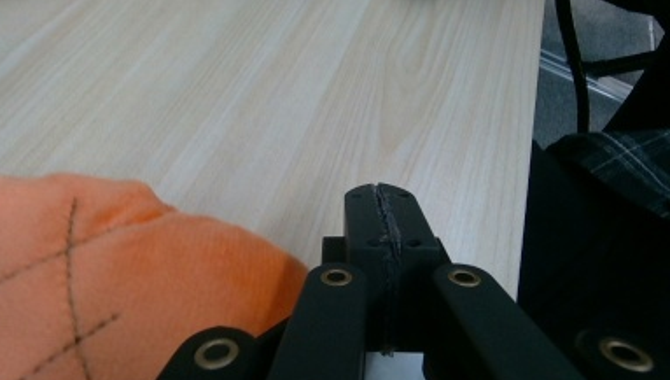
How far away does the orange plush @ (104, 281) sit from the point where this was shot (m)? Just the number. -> 0.118
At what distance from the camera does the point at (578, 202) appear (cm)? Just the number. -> 27.2
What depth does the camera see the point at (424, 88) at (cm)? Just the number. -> 19.5
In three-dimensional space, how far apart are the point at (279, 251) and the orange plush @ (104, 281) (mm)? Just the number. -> 54
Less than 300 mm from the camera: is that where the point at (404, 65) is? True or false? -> True.
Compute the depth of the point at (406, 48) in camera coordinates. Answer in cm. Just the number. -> 20.6
